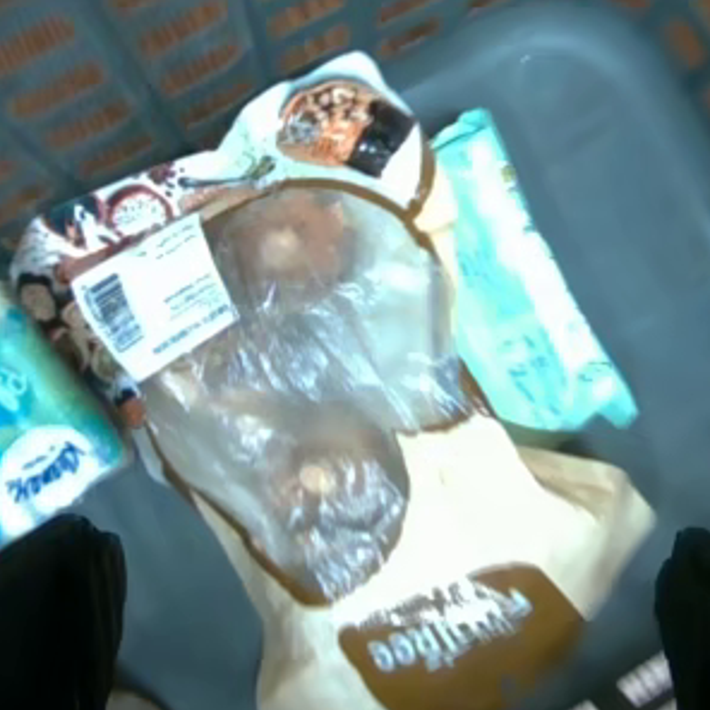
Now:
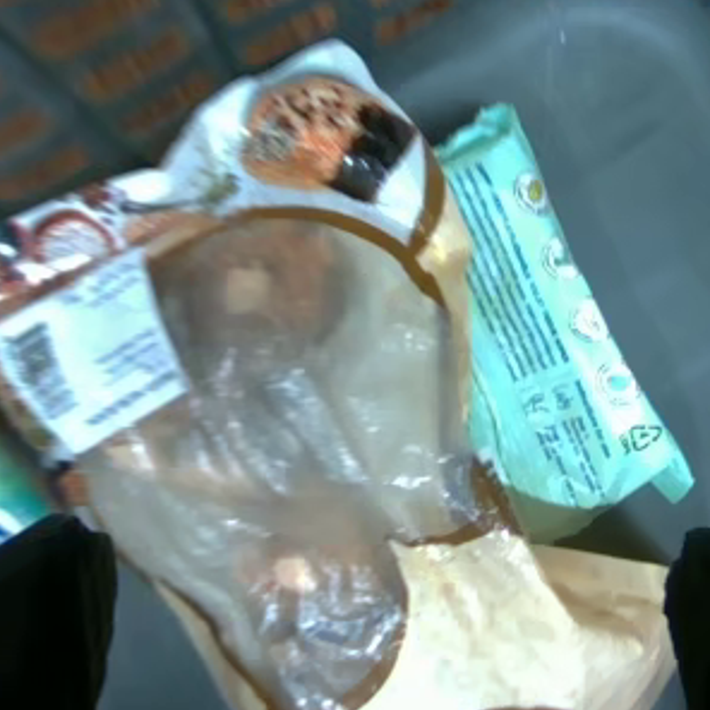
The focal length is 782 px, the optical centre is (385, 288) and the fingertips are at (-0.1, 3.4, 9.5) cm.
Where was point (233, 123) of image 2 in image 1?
[271, 116]
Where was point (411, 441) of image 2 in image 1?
[412, 351]
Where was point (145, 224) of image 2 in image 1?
[196, 196]
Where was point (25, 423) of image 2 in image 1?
[96, 359]
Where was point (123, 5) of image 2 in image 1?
[199, 22]
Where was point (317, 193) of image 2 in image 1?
[337, 169]
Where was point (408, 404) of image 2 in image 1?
[409, 326]
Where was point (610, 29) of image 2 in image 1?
[563, 53]
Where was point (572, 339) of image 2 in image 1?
[537, 292]
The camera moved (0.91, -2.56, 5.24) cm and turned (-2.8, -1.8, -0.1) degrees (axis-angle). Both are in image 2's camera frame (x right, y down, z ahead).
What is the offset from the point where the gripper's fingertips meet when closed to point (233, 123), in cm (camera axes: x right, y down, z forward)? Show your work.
Same point in image 1: (271, 116)
Lens distortion: small
Without the rotation = (271, 116) rotated by (2.8, 1.8, 0.1) degrees = (295, 76)
Shift in x = 295 - 233 = 62 px
Pixels from centre = 295 - 385 = -90 px
Depth = (focal length * move right - pixels from centre * move ahead) / shift = (782 * 0.91 - (-90) * 5.24) / 62 = (711.62 - (-471.6)) / 62 = 1183.22 / 62 = 19.1 cm
Right of the camera = (x - centre x) * depth / focal length = (233 - 385) * 19.1 / 782 = -3.7 cm
Down from the camera = (y - centre y) * depth / focal length = (123 - 288) * 19.1 / 782 = -4.0 cm
Offset = (right, down, depth) - fingertips = (-3.7, -4.0, 19.1) - (-0.1, 3.4, 9.5) = (-3.6, -7.4, 9.6) cm
Between the fingers? no
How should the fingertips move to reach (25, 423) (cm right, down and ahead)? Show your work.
Same point in image 1: (96, 359)
Lens distortion: small
Without the rotation = (96, 359) rotated by (2.8, 1.8, 0.1) degrees = (124, 320)
Shift in y = 320 - 423 = -103 px
Pixels from centre = 320 - 288 = 32 px
Depth = (focal length * move down - pixels from centre * move ahead) / shift = (782 * (-2.56) - 32 * 5.24) / (-103) = (-2001.92 - 167.68) / (-103) = -2169.6 / (-103) = 21.1 cm
Right of the camera = (x - centre x) * depth / focal length = (25 - 385) * 21.1 / 782 = -9.7 cm
Down from the camera = (y - centre y) * depth / focal length = (423 - 288) * 21.1 / 782 = 3.6 cm
Offset = (right, down, depth) - fingertips = (-9.7, 3.6, 21.1) - (-0.1, 3.4, 9.5) = (-9.6, 0.2, 11.6) cm
Between the fingers? no
